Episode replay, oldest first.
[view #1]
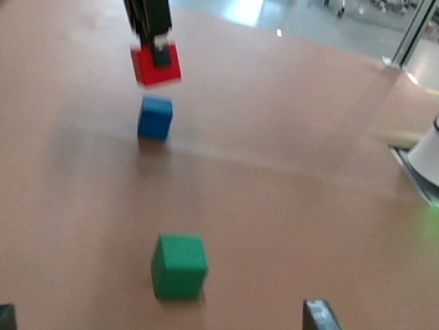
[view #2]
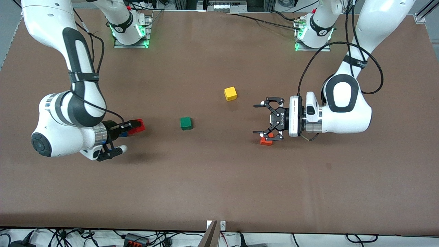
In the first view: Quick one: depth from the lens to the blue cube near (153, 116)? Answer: about 31.6 inches
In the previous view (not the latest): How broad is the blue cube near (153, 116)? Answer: about 2.2 inches
